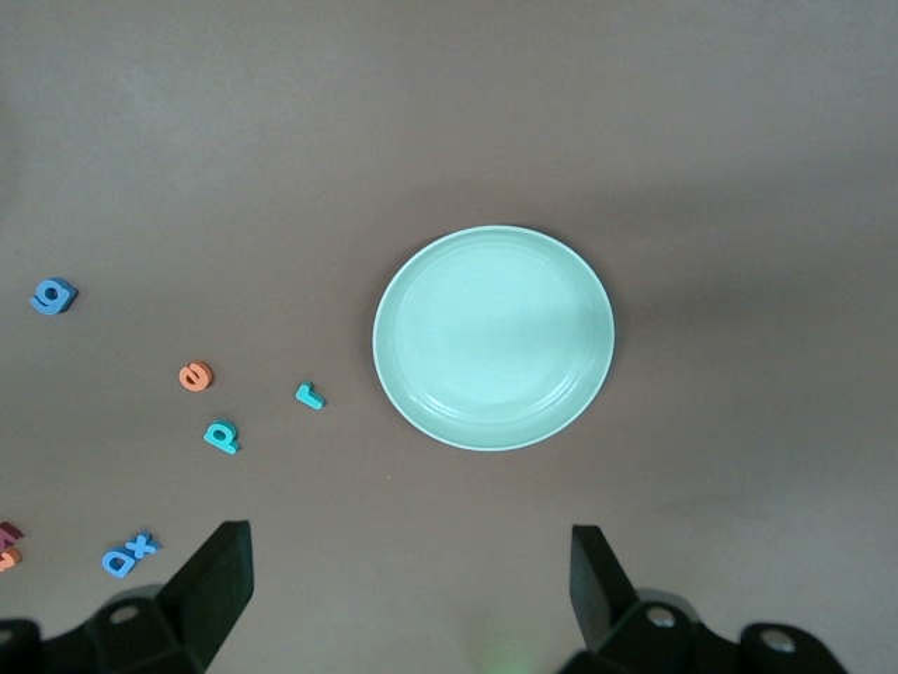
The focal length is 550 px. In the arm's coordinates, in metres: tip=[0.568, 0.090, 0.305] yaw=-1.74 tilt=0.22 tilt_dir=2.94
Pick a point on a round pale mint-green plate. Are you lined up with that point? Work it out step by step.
Round pale mint-green plate: at (494, 323)
Going straight down, the gripper lands at: (437, 290)
Offset right in the image: about 0.048 m
Offset up in the image: about -0.030 m
Image right, in the arm's axes = (cos(yaw), sin(yaw)) = (cos(-1.74), sin(-1.74)) = (-0.168, -0.986)
Image up, in the arm's axes = (-sin(yaw), cos(yaw)) = (0.986, -0.168)
Move = offset right * image right + offset up * image up = 0.048 * (-0.168, -0.986) + (-0.030) * (0.986, -0.168) = (-0.038, -0.042) m
Target = tip + move = (0.568, 0.090) + (-0.038, -0.042) = (0.530, 0.048) m
Length of the move = sqrt((-0.038)^2 + (-0.042)^2) = 0.057 m
Lined up (within 0.02 m)? 0.057 >= 0.02, so no
